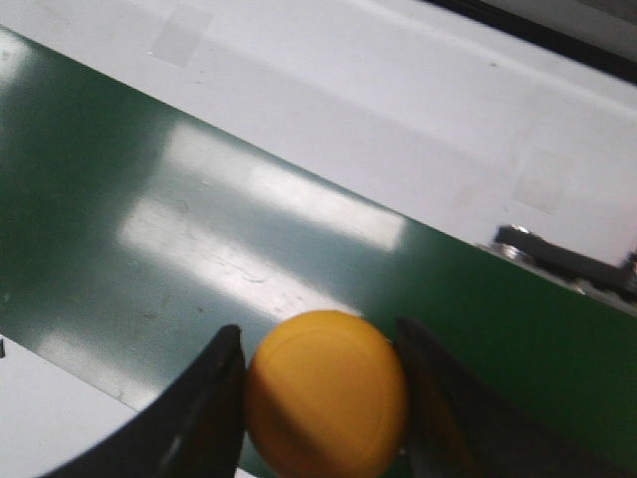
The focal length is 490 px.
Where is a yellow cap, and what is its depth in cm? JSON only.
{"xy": [325, 387], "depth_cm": 9.6}
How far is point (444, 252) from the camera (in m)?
0.246
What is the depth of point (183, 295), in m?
0.251
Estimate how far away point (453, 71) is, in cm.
34.2
